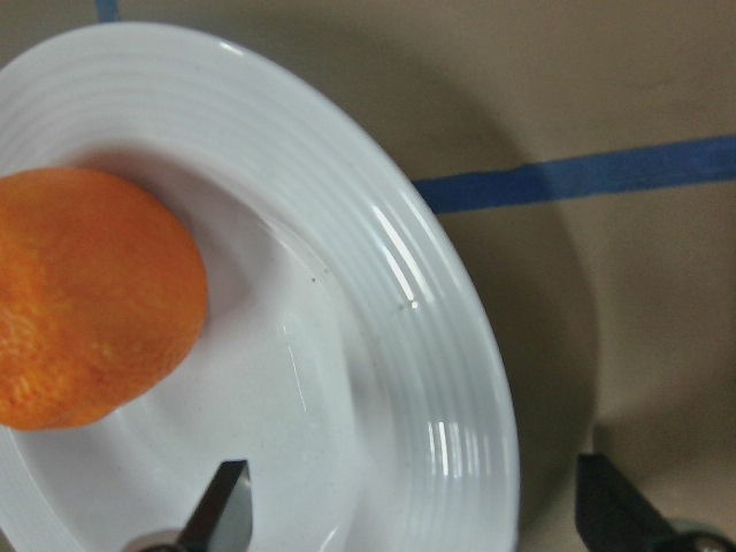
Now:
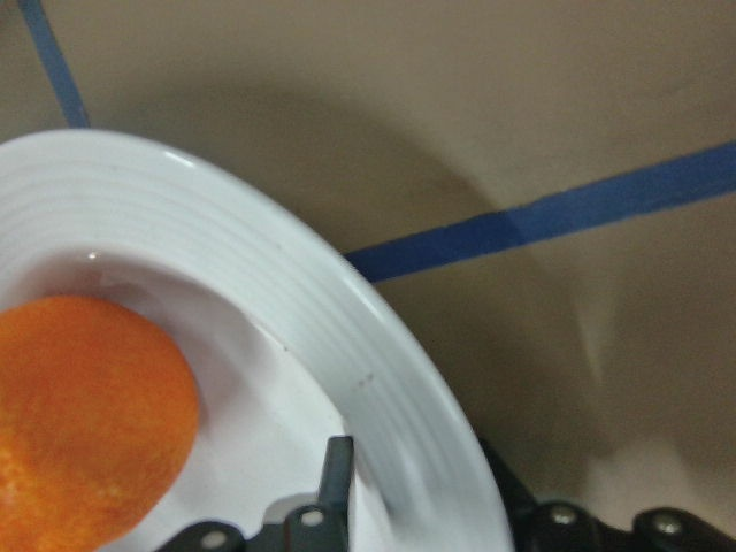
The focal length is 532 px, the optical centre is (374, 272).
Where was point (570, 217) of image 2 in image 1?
[546, 186]
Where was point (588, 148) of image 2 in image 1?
[572, 125]
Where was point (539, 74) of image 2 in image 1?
[541, 50]
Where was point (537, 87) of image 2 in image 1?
[537, 62]
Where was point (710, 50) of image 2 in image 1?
[691, 52]
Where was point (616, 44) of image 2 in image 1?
[613, 34]
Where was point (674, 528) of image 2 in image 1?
on the gripper
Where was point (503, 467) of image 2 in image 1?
on the gripper
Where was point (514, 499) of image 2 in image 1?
on the gripper
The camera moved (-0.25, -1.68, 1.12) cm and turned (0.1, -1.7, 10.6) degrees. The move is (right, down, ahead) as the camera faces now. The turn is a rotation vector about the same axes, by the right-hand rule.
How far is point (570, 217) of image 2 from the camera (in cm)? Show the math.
Same point in image 1: (546, 186)
Lens distortion: small
Without the rotation = (546, 186) rotated by (-0.1, 1.7, -10.6) degrees = (545, 154)
Shift in y = 154 - 217 = -63 px
Pixels from centre = 154 - 272 = -118 px
Depth = (focal length · move down - pixels from centre · move ahead) / shift = (532 · (-1.68) - (-118) · 1.12) / (-63) = (-893.76 - (-132.16)) / (-63) = -761.6 / (-63) = 12.1 cm
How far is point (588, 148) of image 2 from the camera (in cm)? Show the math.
Same point in image 1: (572, 125)
Lens distortion: small
Without the rotation = (572, 125) rotated by (-0.1, 1.7, -10.6) degrees = (559, 89)
Shift in y = 89 - 148 = -59 px
Pixels from centre = 89 - 272 = -183 px
Depth = (focal length · move down - pixels from centre · move ahead) / shift = (532 · (-1.68) - (-183) · 1.12) / (-59) = (-893.76 - (-204.96)) / (-59) = -688.8 / (-59) = 11.7 cm
